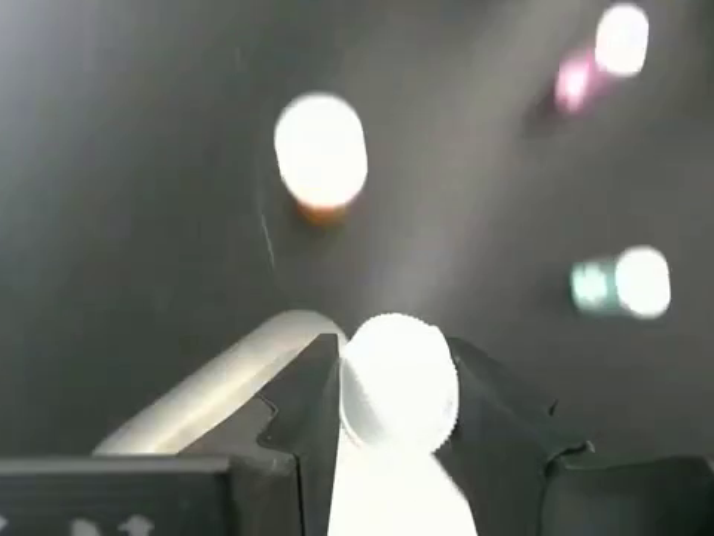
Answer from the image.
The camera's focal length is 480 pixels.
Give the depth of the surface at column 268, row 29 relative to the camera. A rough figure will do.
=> around 305 millimetres
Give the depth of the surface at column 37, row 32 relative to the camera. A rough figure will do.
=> around 294 millimetres
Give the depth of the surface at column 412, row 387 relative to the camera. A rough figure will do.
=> around 94 millimetres
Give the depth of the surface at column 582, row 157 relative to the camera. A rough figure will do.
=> around 317 millimetres
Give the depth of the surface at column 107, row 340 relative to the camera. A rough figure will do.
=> around 288 millimetres
